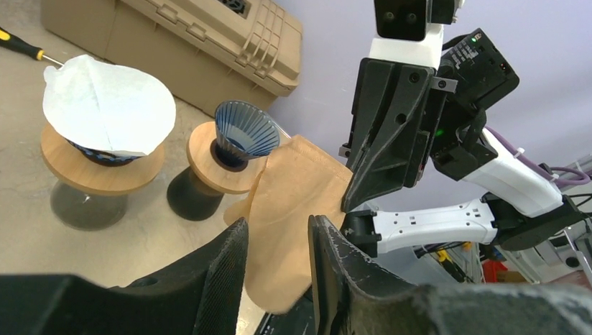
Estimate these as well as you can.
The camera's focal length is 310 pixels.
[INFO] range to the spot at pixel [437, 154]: 35.4 cm
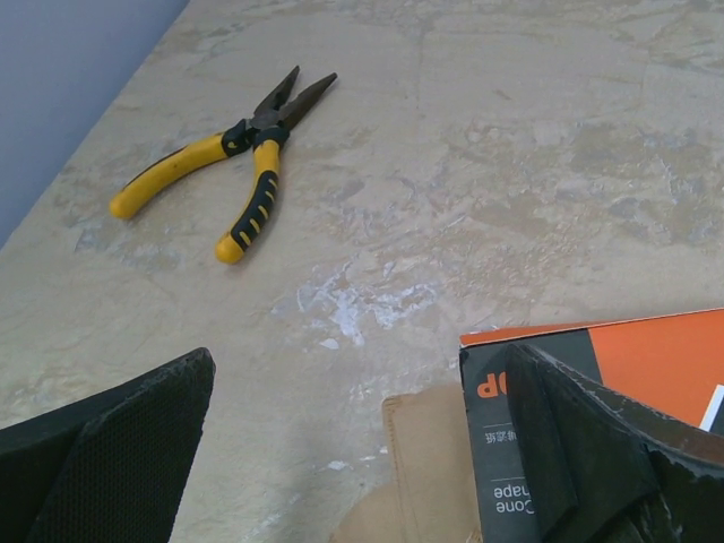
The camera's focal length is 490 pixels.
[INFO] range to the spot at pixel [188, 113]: 33.6 cm
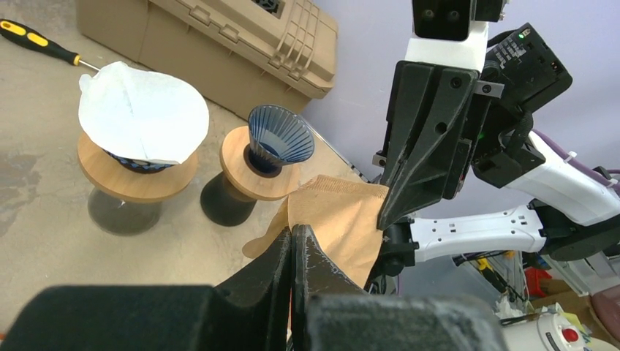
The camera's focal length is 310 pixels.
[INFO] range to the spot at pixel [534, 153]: 32.8 cm
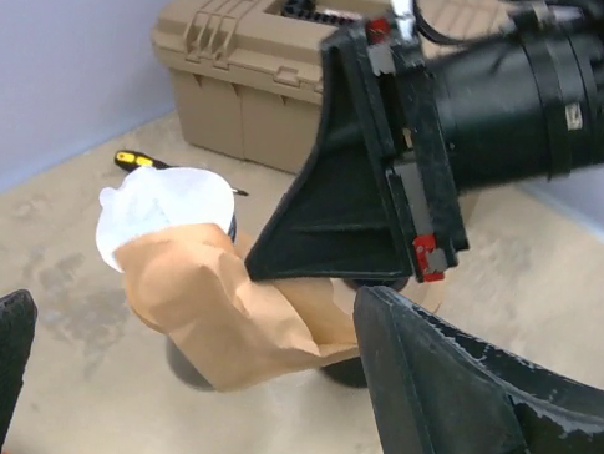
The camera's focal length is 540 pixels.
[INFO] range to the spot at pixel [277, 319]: 26.5 cm
